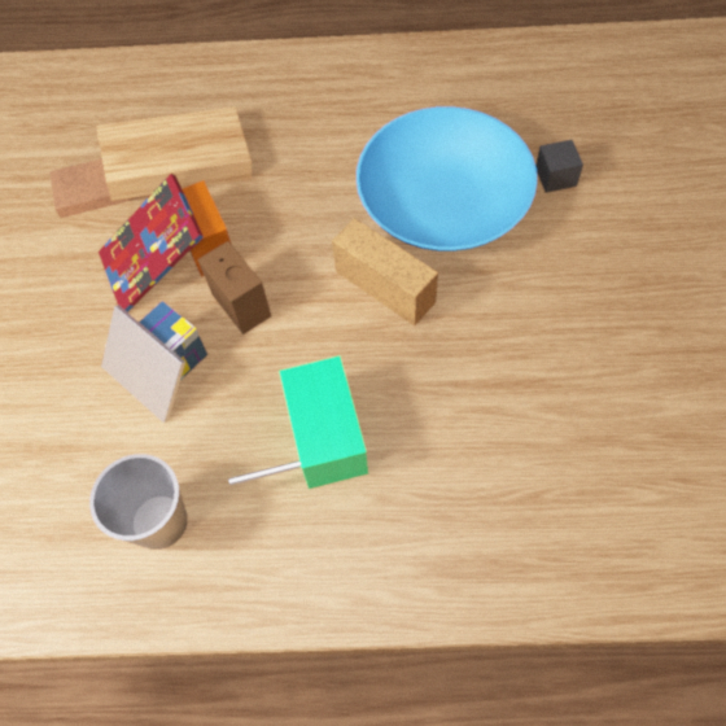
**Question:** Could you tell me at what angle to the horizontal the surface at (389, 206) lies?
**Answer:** ~31°

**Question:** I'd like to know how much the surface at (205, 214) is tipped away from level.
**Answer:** ~0°

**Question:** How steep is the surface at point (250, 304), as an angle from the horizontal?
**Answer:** ~90°

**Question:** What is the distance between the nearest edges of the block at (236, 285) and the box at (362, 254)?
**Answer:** ~8.3 cm

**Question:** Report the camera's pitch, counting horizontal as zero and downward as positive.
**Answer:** ~63°

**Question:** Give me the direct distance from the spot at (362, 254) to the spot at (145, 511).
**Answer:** ~31.6 cm

